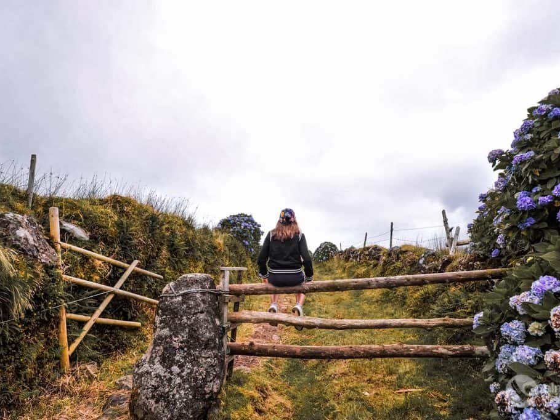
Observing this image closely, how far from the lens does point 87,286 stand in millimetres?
5435

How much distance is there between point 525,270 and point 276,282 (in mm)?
3217

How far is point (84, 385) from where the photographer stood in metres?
4.86

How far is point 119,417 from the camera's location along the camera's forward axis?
13.5ft

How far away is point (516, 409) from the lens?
2533 mm

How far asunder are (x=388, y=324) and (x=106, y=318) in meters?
5.33

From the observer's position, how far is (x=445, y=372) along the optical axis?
5017 mm

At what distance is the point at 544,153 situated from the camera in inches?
167

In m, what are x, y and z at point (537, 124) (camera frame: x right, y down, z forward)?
(3.71, -1.24, 4.58)

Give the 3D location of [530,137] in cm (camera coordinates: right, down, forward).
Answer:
(359, -104, 456)

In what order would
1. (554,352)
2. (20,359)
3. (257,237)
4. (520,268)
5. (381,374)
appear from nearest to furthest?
(554,352) < (520,268) < (20,359) < (381,374) < (257,237)

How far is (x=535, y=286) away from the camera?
2.77 metres

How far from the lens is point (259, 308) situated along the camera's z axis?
1007cm

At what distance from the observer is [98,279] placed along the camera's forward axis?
235 inches

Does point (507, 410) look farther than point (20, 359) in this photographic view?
No

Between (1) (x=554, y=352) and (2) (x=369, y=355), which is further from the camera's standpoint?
(2) (x=369, y=355)

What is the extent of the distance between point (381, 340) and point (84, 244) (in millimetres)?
6335

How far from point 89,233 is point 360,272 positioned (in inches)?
420

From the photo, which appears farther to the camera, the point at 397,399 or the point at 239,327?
the point at 239,327

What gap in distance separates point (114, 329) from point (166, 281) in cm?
200

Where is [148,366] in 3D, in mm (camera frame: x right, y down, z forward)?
(-1607, 1909, 3788)

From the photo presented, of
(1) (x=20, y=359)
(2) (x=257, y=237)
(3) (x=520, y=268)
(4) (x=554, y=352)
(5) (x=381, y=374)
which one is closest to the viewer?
(4) (x=554, y=352)

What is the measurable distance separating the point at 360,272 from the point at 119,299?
997cm
